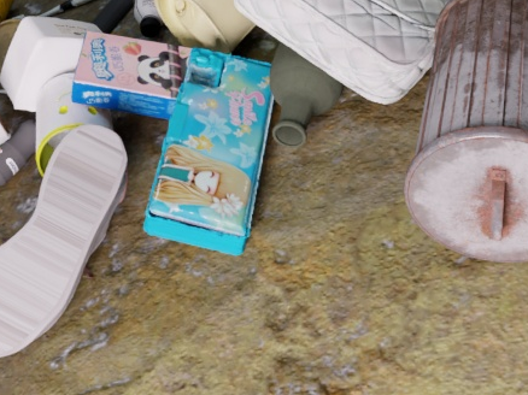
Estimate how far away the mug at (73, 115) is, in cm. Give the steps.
Endpoints: (35, 164), (108, 112)
Actual span ≈ 9.4 cm
Span in pixels = sqrt((108 - 35)^2 + (164 - 112)^2) = 90 px
Focal length ≈ 1110 px
Depth = focal length * actual span / span in pixels = 1110 * 9.4 / 90 = 115.9 cm
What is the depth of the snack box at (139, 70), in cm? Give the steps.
Endpoints: (78, 59), (219, 82)
Actual span ≈ 14.8 cm
Span in pixels = sqrt((219 - 78)^2 + (82 - 59)^2) = 143 px
Depth = focal length * actual span / span in pixels = 1110 * 14.8 / 143 = 114.9 cm
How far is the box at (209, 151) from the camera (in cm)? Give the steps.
Endpoints: (236, 55), (193, 245)
Actual span ≈ 18.3 cm
Span in pixels = sqrt((236 - 193)^2 + (245 - 55)^2) = 195 px
Depth = focal length * actual span / span in pixels = 1110 * 18.3 / 195 = 104.2 cm
